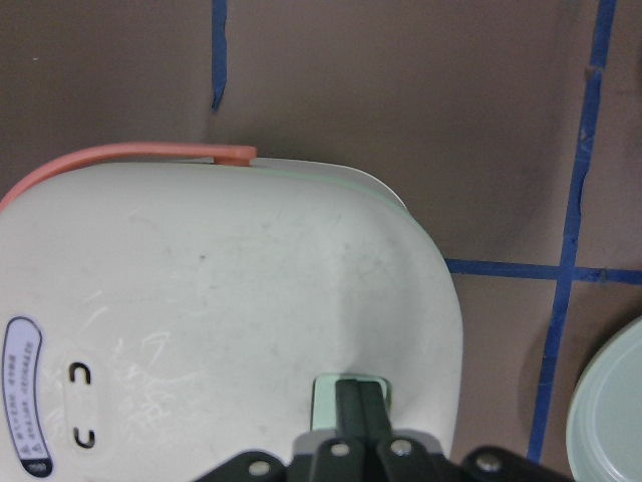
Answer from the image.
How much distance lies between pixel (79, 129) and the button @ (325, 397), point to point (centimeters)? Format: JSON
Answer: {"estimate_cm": 28}
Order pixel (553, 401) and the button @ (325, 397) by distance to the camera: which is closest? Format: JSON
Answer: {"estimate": "button @ (325, 397)"}
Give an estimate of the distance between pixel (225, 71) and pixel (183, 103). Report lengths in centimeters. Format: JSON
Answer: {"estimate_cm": 4}
